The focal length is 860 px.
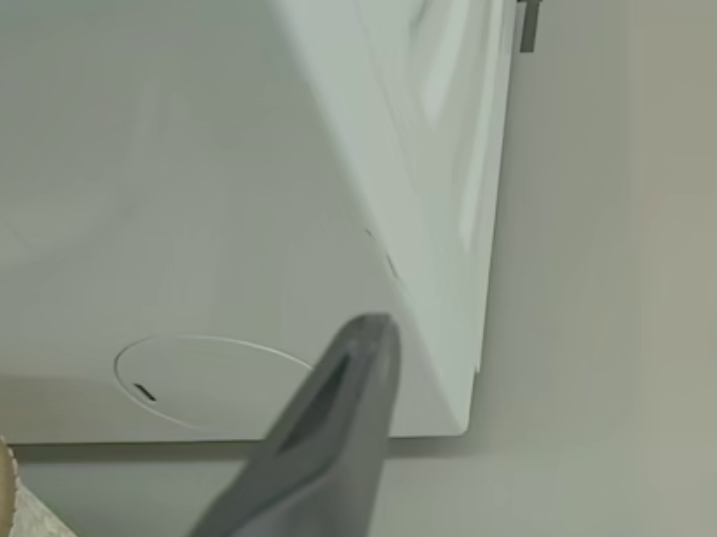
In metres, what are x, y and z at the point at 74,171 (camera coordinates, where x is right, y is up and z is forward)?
(-0.092, 0.032, 0.306)

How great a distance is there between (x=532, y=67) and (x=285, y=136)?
41.8cm

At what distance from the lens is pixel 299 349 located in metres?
0.386

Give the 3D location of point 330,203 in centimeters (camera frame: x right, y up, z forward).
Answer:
(-0.9, 2.2, 30.0)

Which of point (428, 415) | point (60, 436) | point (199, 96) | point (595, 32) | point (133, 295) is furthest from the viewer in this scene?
point (595, 32)

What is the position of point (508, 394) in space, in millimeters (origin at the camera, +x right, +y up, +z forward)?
(83, -71, 475)

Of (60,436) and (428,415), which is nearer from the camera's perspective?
(428,415)

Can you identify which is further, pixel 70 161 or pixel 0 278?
pixel 0 278

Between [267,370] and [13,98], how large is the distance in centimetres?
16.6

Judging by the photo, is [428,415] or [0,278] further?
[428,415]

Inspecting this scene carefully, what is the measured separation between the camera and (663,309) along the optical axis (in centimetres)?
48.2

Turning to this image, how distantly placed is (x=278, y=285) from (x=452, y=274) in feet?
0.339

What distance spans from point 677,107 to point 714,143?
4.5 centimetres

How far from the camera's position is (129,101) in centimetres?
27.5

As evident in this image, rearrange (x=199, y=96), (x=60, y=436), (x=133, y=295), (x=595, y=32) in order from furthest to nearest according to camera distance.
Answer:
(x=595, y=32) > (x=60, y=436) > (x=133, y=295) > (x=199, y=96)

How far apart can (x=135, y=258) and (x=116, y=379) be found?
10.4 cm

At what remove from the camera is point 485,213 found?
504 millimetres

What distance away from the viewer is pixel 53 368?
42.5 cm

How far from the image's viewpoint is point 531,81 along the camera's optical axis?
636 mm

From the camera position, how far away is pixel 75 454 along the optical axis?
52.6 centimetres

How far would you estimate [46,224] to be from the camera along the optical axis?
333mm

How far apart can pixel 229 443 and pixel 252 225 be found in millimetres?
218

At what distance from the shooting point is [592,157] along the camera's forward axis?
1.880ft
